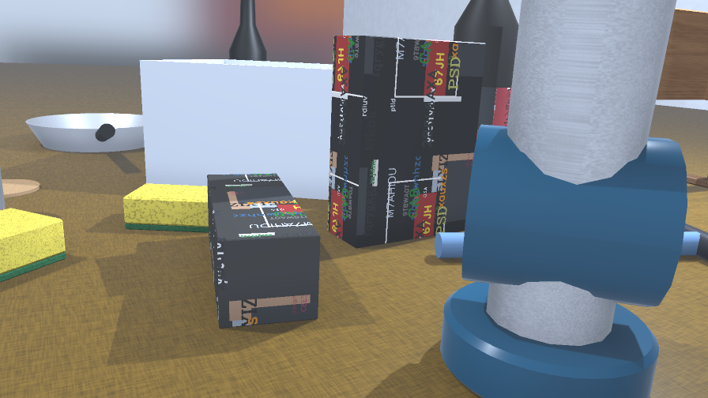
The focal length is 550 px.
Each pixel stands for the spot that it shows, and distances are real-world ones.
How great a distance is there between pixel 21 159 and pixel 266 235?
0.71 m

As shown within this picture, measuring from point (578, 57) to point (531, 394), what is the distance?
0.18m

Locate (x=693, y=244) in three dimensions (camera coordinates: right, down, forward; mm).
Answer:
(348, 47, 563)

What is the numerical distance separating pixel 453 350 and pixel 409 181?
259 mm

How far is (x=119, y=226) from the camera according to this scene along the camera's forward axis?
590 mm

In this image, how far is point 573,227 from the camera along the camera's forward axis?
285 millimetres

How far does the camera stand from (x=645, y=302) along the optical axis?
299mm

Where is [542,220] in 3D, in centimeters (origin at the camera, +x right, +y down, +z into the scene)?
(9.9, 1.1, 28.9)

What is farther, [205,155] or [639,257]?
[205,155]

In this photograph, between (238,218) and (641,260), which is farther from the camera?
(238,218)

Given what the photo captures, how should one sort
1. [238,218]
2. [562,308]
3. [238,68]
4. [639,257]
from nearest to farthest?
1. [639,257]
2. [562,308]
3. [238,218]
4. [238,68]

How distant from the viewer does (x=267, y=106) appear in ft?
2.33

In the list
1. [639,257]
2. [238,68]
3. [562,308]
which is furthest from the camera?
[238,68]

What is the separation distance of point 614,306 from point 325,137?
1.492 feet

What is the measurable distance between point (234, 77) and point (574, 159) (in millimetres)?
519

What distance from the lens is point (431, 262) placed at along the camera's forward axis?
527 mm

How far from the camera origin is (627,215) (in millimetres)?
278

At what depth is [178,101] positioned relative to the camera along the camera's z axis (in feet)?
2.37

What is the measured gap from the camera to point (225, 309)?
0.38m

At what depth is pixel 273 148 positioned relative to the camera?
724 millimetres

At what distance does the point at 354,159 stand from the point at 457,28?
0.31 meters

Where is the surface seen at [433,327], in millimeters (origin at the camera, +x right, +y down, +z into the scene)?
(58, 94, 401)

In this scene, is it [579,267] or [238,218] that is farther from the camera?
[238,218]
